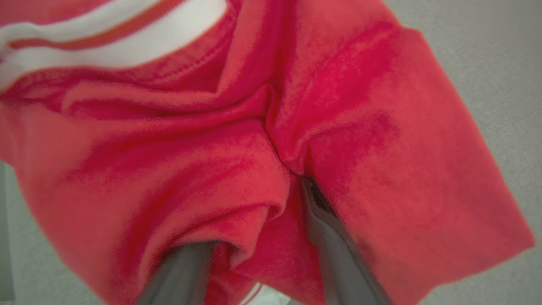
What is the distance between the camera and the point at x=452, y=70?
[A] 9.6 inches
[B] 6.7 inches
[B] 6.7 inches
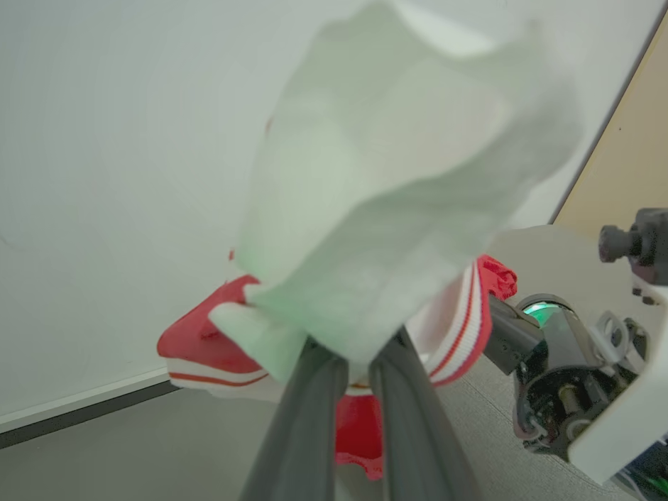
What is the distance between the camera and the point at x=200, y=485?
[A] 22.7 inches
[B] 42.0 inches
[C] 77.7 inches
[A] 22.7 inches
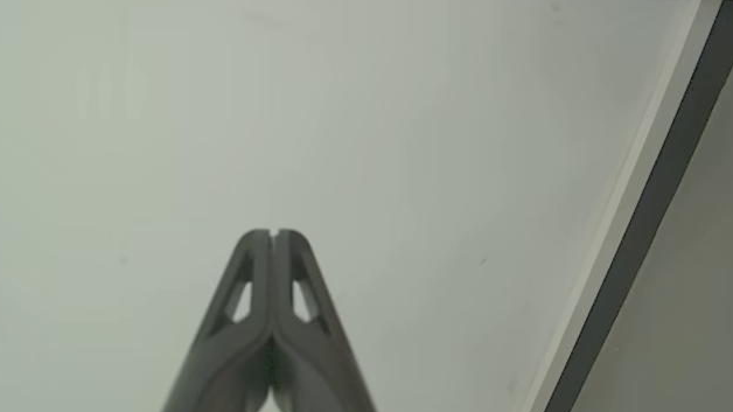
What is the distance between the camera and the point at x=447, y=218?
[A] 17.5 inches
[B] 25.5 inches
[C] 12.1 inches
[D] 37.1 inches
[B] 25.5 inches
